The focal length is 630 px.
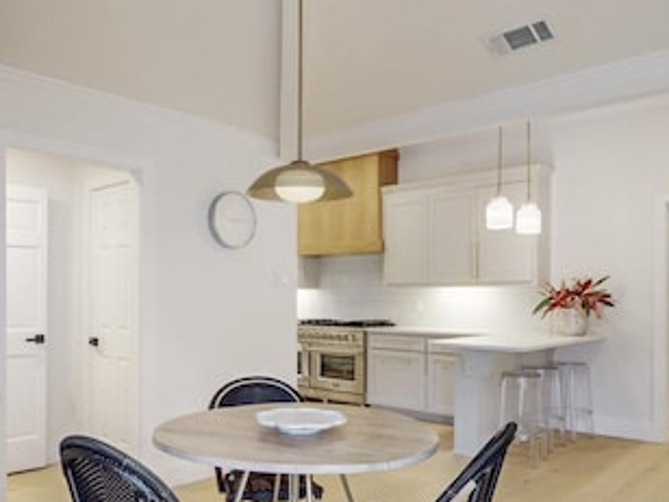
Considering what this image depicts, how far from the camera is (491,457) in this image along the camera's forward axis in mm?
1827

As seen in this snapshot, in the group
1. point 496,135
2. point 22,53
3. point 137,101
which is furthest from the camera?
point 496,135

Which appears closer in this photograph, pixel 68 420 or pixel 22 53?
pixel 22 53

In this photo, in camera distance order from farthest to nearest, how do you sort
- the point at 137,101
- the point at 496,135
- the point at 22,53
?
the point at 496,135, the point at 137,101, the point at 22,53

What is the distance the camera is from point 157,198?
4009mm

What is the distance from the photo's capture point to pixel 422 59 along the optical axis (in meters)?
3.79

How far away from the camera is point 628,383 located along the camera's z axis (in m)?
5.59

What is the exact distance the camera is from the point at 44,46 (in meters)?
3.23

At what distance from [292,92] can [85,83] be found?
135 centimetres

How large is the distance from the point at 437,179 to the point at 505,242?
95 centimetres

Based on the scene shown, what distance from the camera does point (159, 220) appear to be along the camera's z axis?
4016 mm

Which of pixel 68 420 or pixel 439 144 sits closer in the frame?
pixel 68 420

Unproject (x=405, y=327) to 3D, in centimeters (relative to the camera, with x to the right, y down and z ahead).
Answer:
(74, 84, 685)

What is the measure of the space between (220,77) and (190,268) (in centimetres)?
124

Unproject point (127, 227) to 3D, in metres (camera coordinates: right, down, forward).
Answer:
(-1.44, -0.16, 4.24)

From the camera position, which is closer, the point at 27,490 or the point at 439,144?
the point at 27,490

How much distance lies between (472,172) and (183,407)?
12.0 feet

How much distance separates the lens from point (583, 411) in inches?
225

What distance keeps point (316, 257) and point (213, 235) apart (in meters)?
3.42

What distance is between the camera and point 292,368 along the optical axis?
4834 mm

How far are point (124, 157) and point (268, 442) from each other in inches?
94.4

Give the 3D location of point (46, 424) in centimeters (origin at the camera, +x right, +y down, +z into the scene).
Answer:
(-209, 126, 431)

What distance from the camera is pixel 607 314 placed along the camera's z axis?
18.8 ft
